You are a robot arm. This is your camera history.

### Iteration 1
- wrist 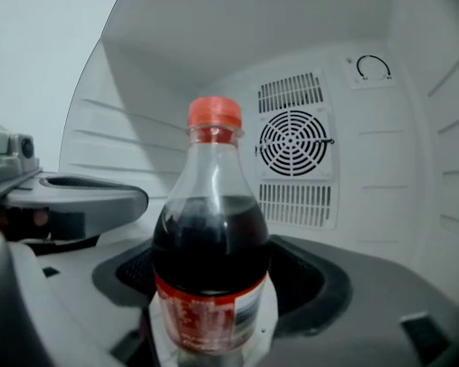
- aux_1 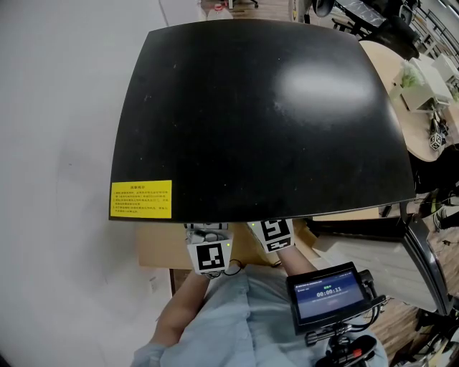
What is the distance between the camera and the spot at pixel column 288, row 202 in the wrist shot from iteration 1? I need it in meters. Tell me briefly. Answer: 0.165m.

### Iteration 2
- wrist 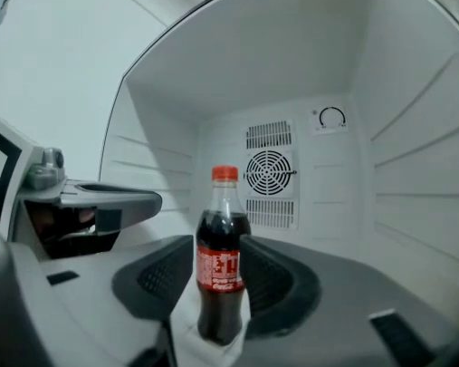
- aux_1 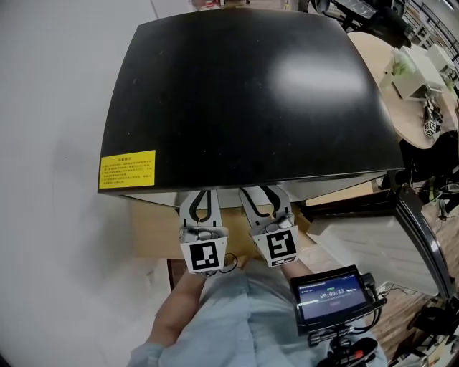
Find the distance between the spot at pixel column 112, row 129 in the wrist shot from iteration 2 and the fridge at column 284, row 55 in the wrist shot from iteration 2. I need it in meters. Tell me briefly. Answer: Roughly 0.271m.
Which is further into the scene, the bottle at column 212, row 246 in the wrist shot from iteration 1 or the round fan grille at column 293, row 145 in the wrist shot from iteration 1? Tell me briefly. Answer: The round fan grille is further.
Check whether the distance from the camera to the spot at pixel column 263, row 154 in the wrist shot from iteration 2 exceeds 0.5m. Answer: no
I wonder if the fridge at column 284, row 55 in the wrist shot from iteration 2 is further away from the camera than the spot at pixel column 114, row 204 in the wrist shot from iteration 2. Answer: yes
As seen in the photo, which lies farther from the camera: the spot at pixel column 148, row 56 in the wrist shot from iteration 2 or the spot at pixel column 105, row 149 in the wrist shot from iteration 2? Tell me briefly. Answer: Looks like the spot at pixel column 105, row 149 in the wrist shot from iteration 2.
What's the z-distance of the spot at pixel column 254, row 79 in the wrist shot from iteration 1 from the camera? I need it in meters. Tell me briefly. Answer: 0.180m or so.
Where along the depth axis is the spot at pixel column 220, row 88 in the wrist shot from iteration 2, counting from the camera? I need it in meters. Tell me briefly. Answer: About 0.204m from the camera.
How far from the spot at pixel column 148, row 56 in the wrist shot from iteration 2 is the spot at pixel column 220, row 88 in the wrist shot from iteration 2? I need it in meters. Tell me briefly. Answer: Estimated: 0.128m.
